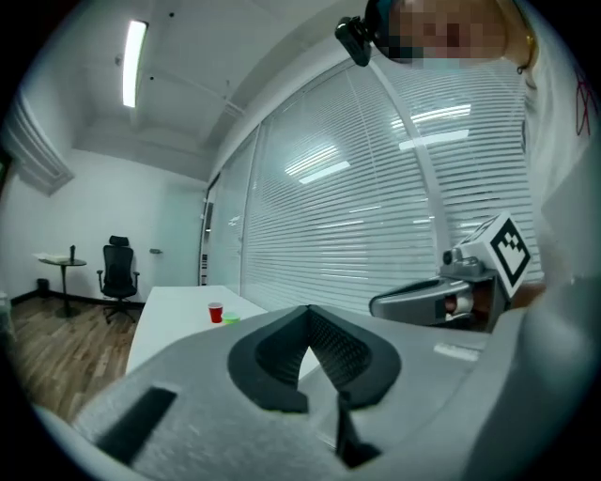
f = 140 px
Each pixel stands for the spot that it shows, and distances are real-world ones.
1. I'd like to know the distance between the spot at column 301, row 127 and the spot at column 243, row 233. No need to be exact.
90 centimeters.
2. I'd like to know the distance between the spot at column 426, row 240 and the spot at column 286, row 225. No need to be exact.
63 centimeters.
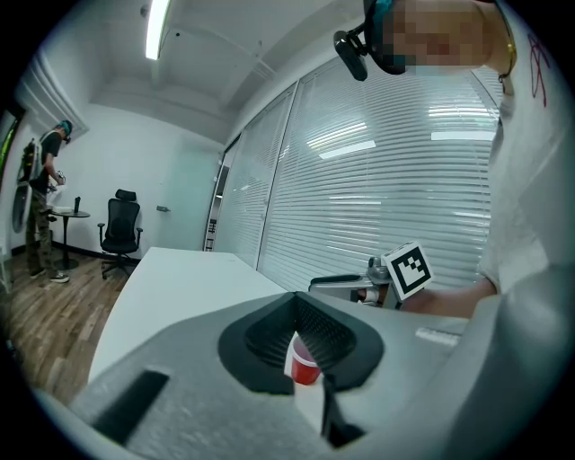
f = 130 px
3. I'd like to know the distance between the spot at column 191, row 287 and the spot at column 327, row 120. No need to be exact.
103 centimeters.
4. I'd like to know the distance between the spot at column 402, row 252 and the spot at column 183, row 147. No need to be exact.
319 centimeters.
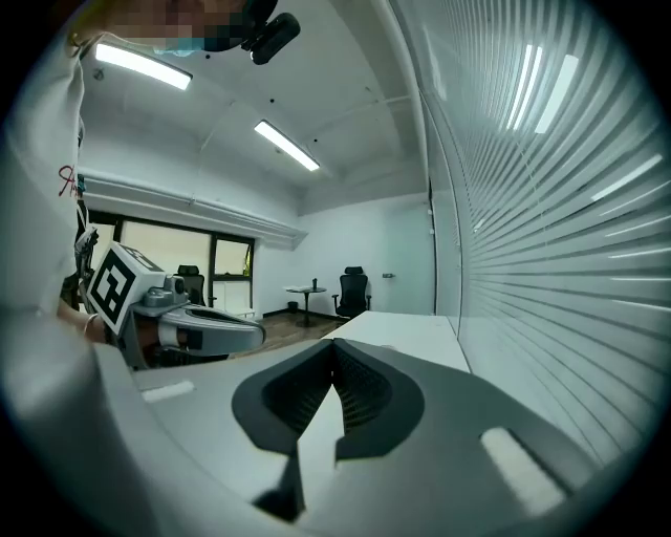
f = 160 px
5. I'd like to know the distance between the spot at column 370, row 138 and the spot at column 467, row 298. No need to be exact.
323 centimeters.
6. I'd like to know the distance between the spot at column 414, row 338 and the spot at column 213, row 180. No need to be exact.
374 centimeters.
